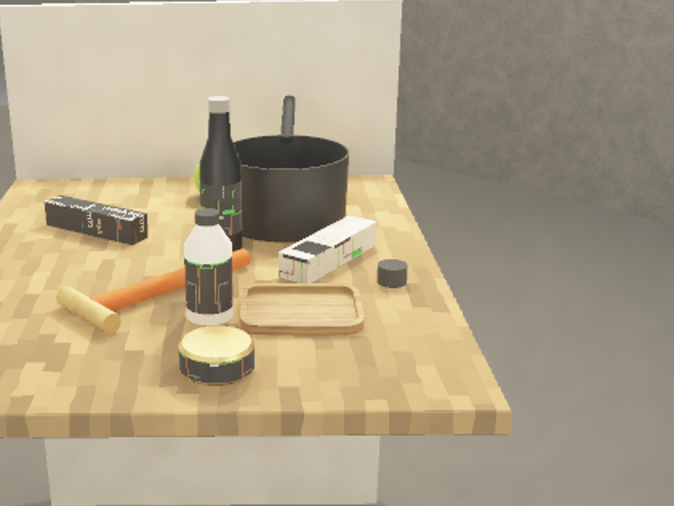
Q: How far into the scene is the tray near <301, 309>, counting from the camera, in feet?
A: 3.9ft
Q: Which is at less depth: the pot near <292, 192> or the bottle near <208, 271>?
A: The bottle
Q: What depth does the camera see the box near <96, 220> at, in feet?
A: 4.6ft
